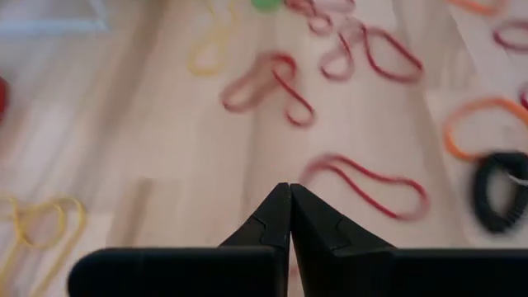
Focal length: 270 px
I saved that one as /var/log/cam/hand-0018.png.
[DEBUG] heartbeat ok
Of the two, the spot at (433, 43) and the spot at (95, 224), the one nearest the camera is the spot at (95, 224).
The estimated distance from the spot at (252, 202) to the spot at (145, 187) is 83 millimetres.
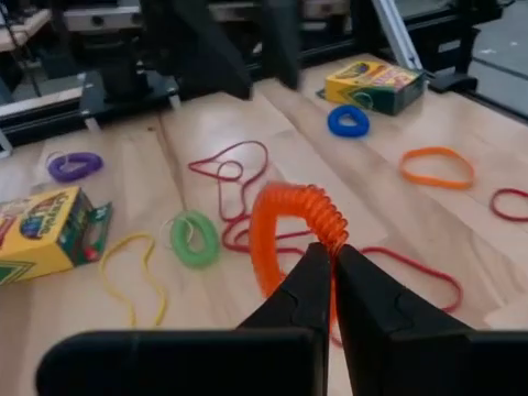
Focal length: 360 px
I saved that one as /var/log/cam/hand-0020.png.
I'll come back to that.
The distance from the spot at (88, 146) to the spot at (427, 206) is 382 millimetres.
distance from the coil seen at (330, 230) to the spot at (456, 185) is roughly 215 millimetres
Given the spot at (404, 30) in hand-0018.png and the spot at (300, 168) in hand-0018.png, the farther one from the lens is the spot at (404, 30) in hand-0018.png.
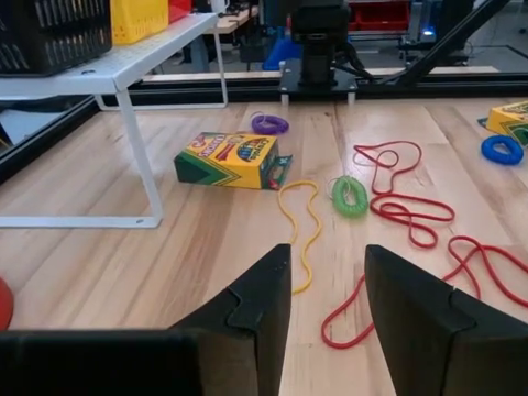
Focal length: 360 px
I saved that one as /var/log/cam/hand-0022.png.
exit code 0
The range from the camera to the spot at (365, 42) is 3524 millimetres.
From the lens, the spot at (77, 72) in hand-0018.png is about 268 millimetres away.
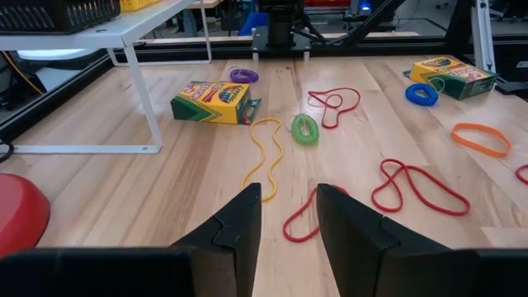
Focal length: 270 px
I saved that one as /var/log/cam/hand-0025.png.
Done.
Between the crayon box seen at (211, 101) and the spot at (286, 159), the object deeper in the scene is the crayon box seen at (211, 101).
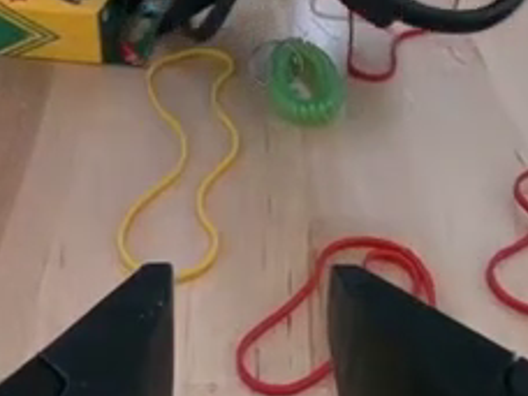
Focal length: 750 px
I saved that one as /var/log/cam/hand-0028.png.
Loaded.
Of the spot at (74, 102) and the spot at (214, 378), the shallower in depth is the spot at (214, 378).
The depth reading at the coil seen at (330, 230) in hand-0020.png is 106 millimetres.
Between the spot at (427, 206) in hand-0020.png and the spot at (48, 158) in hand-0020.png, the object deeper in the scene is the spot at (48, 158) in hand-0020.png.
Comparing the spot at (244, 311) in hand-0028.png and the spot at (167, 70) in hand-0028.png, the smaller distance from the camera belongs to the spot at (244, 311) in hand-0028.png.
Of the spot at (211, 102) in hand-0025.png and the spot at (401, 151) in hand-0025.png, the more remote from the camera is the spot at (211, 102) in hand-0025.png.
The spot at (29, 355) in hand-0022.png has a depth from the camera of 37 millimetres.
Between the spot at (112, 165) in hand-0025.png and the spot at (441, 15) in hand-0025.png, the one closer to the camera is the spot at (112, 165) in hand-0025.png.
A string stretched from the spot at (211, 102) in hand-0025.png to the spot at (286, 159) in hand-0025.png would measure 137 millimetres.
